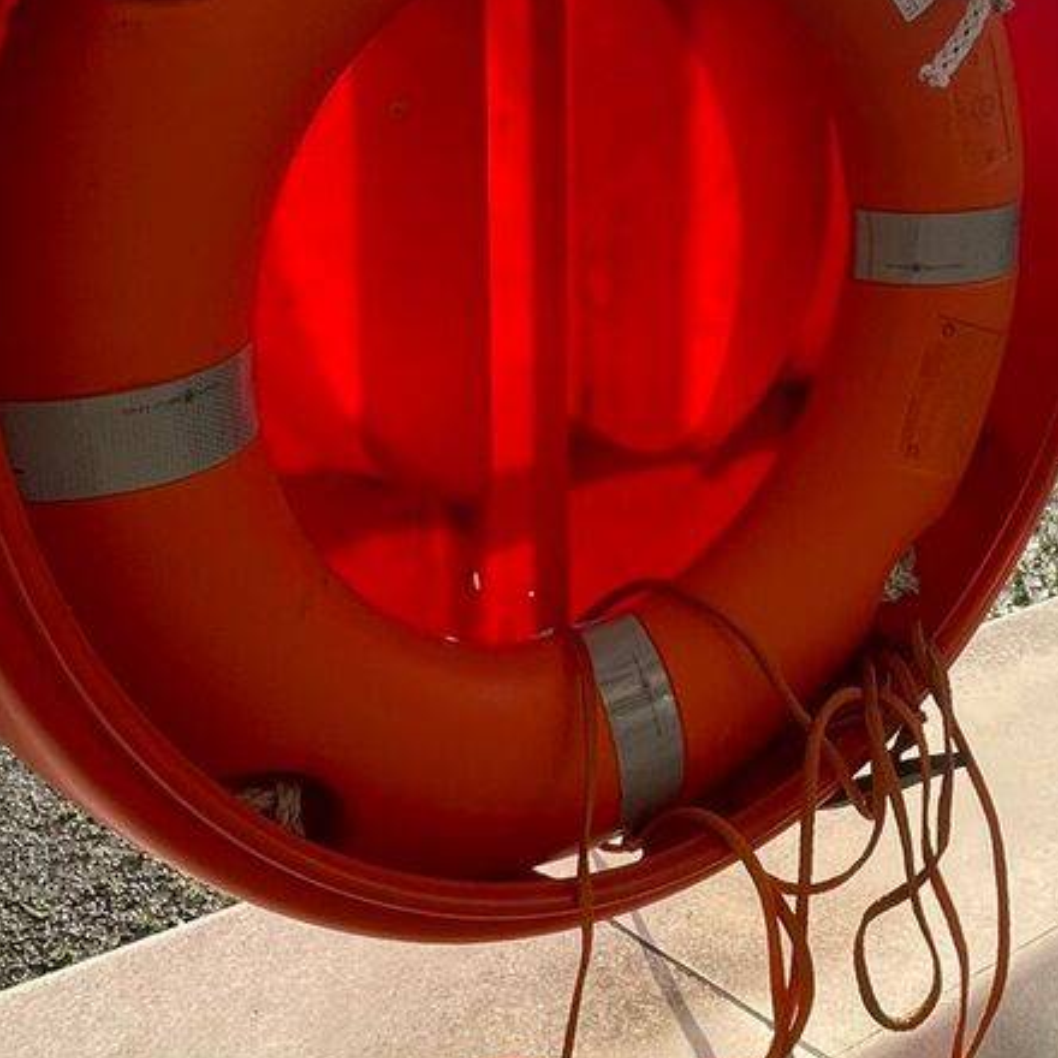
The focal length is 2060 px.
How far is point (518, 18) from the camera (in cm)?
141.7
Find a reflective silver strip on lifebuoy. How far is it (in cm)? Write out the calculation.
Pixel: (133, 436)
Edge pixels: (10, 462), (256, 405)
Size in pixels = sqrt((256 - 10)^2 + (462 - 405)^2) = 253 px
Actual size: about 13.5 cm
Distance from the camera = focal length * actual size / size in pixels = 2060 * 13.5 / 253 = 109.9 cm
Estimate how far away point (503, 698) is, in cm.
125.3
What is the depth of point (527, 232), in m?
1.425
